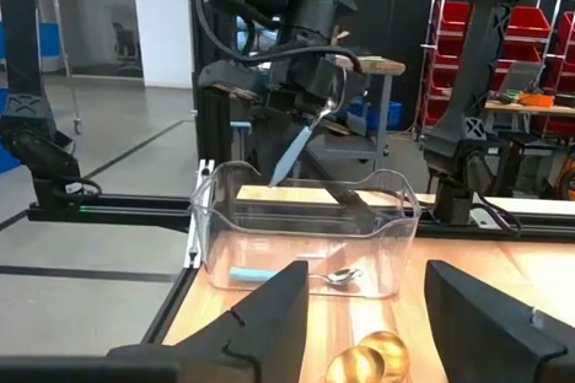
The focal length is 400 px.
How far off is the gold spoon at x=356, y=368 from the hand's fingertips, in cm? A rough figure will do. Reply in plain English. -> 25 cm from the fingertips.
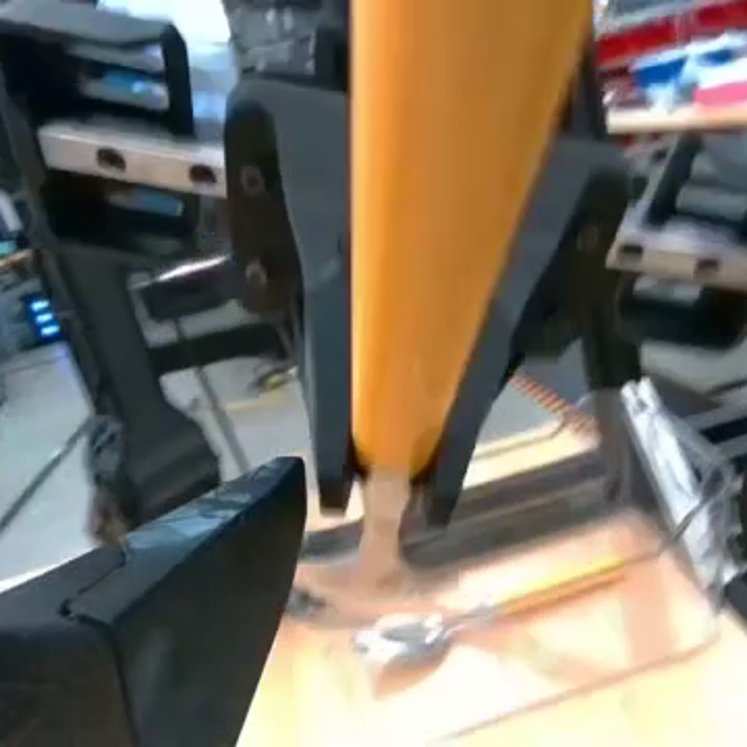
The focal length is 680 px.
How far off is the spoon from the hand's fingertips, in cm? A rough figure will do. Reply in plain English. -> 38 cm from the fingertips.
